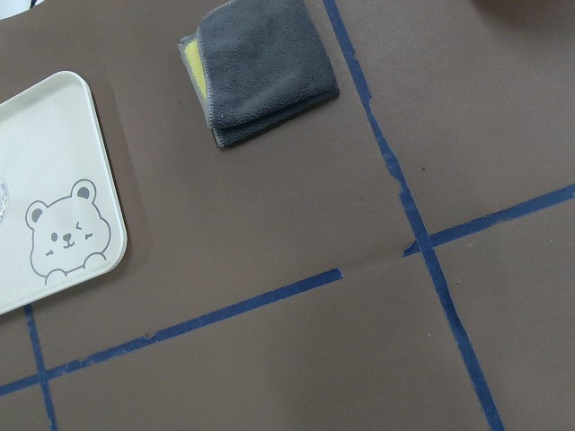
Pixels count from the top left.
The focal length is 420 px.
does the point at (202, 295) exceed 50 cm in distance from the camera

nope

